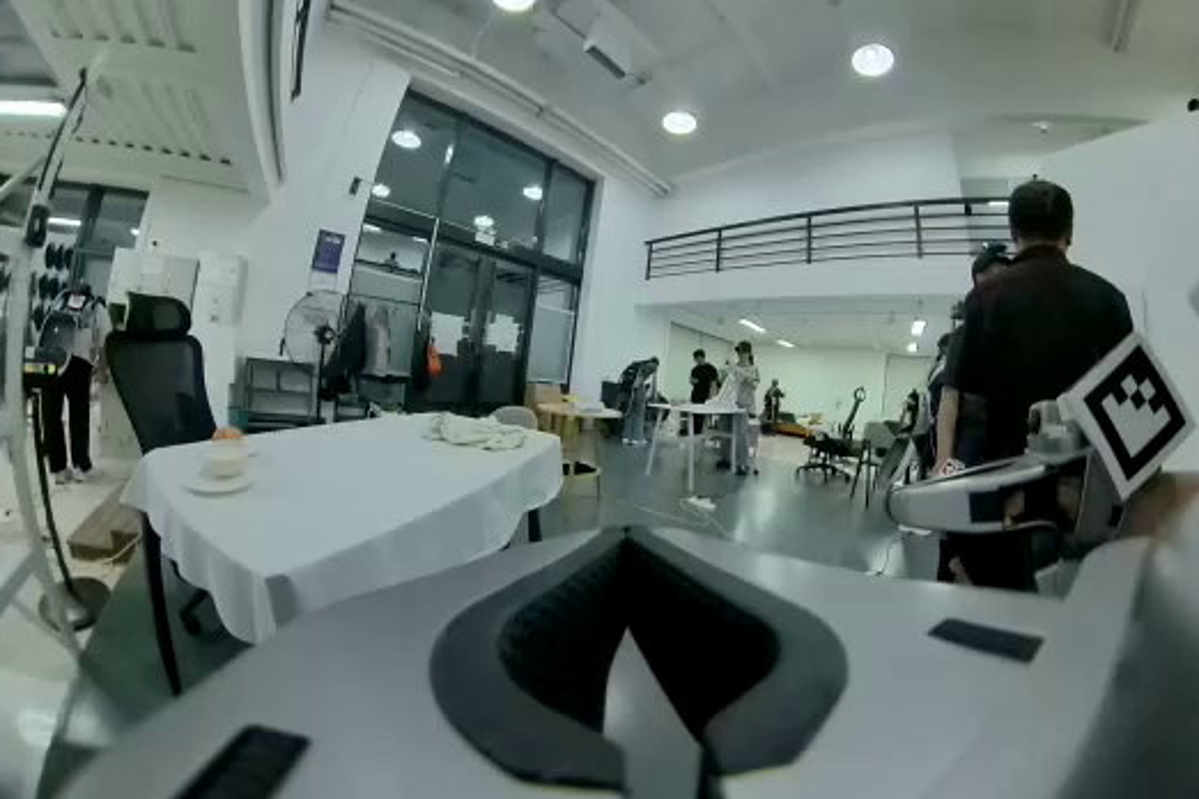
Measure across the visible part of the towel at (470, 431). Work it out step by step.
True size ≈ 31.0 cm
Endpoints: (428, 427), (524, 438)
Size in the image = sqrt((524 - 428)^2 + (438 - 427)^2) = 97 px
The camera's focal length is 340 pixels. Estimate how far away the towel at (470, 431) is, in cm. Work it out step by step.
Distance = focal length * true size / size in the image = 340 * 31.0 / 97 = 108.7 cm
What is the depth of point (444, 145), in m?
3.97
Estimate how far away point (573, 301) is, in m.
5.72
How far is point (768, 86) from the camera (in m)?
3.90
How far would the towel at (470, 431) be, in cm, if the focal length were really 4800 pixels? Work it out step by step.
Distance = focal length * true size / size in the image = 4800 * 31.0 / 97 = 1534.0 cm
